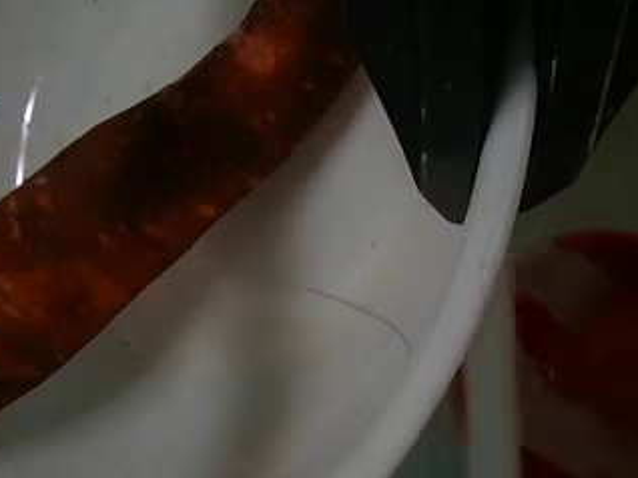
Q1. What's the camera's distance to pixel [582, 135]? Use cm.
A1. approx. 7.6 cm

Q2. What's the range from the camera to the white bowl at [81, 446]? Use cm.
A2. approx. 14.5 cm

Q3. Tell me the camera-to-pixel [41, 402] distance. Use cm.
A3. approx. 15.3 cm

